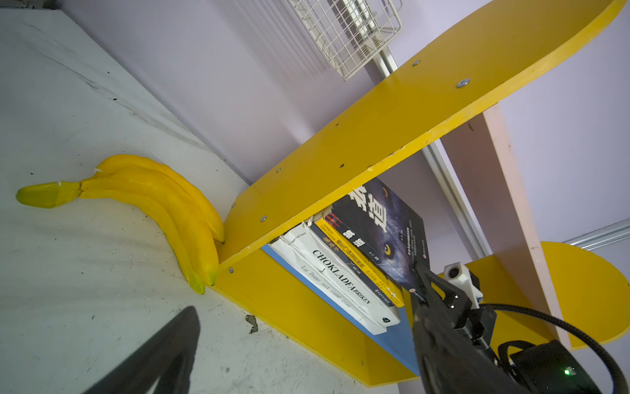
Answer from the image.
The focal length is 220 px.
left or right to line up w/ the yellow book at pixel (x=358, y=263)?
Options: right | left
right
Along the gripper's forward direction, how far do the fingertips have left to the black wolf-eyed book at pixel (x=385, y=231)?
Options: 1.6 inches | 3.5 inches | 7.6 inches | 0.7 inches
7.6 inches
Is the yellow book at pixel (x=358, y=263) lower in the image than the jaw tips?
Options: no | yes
no
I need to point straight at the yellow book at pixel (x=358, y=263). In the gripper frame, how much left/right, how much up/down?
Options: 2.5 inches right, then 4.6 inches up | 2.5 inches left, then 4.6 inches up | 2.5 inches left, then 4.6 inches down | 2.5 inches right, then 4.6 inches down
2.5 inches right, then 4.6 inches down
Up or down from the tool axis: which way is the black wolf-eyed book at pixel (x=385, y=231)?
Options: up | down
down
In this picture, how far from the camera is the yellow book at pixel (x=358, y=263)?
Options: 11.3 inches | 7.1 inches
11.3 inches
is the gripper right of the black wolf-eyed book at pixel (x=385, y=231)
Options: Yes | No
No
